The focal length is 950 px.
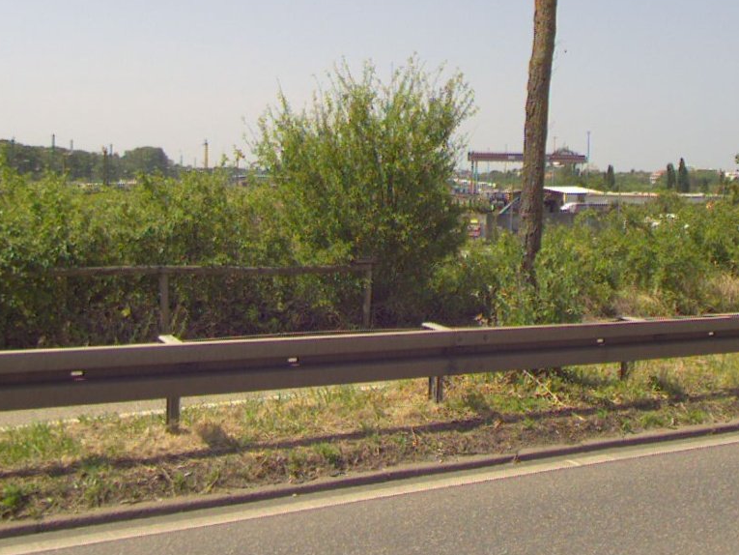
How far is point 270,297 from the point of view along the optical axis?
9.93m

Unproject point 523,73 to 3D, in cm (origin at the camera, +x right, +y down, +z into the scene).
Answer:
(123, -158, 764)

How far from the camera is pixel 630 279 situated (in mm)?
15933

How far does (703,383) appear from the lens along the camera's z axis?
808 cm

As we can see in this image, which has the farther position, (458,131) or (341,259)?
(458,131)

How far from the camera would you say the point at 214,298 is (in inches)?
375

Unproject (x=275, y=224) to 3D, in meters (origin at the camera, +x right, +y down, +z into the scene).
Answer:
(-1.10, -0.60, 11.04)

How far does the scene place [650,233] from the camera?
14405 mm

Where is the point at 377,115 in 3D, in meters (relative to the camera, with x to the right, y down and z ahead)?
(0.07, -1.78, 10.81)

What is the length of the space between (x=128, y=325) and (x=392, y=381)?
2502 millimetres

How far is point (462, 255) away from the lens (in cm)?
1286

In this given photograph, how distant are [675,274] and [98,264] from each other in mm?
9366

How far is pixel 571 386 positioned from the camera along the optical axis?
24.1 ft

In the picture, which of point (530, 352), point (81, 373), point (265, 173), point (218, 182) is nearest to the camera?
point (81, 373)

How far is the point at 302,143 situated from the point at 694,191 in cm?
943

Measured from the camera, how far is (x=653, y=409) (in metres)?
7.26

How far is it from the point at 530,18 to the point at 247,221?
5.13 metres

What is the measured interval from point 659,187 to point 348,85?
832cm

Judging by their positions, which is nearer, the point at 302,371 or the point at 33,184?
the point at 302,371

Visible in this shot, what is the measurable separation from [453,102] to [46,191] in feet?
15.9

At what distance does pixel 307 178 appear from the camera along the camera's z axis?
1060 cm

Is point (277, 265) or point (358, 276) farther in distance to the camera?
point (358, 276)

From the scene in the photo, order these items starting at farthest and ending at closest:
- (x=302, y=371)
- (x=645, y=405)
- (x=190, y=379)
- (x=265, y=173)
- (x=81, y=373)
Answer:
(x=265, y=173) > (x=645, y=405) > (x=302, y=371) > (x=190, y=379) > (x=81, y=373)
